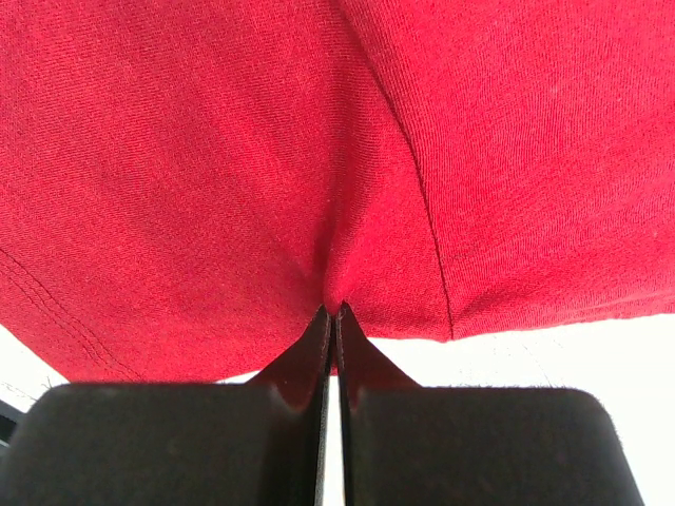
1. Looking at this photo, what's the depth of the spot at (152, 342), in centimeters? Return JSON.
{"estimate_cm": 15.6}
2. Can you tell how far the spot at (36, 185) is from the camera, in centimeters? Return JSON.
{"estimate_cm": 11.8}
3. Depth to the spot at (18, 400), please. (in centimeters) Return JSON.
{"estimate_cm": 17.4}
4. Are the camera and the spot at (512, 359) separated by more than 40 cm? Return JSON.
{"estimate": false}
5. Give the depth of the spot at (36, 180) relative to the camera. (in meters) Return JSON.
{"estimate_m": 0.118}
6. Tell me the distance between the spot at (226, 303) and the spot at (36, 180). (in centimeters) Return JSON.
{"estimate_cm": 6.8}
